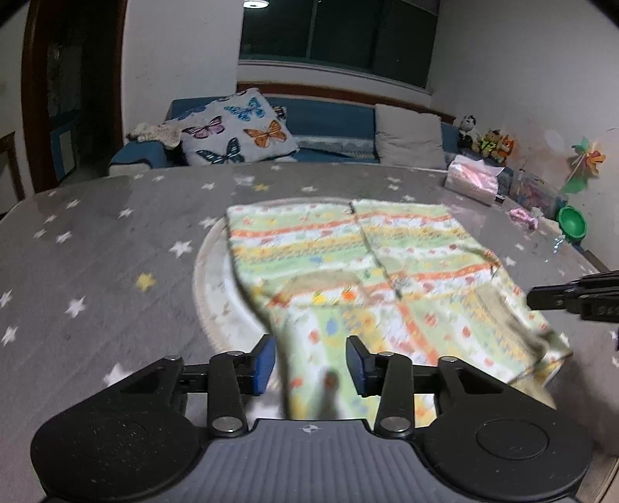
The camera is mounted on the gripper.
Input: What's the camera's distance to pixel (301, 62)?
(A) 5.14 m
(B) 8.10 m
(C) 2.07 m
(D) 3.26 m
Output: C
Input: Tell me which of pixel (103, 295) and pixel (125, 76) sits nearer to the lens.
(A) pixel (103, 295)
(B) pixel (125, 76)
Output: A
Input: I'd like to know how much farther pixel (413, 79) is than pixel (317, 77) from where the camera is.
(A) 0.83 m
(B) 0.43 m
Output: B
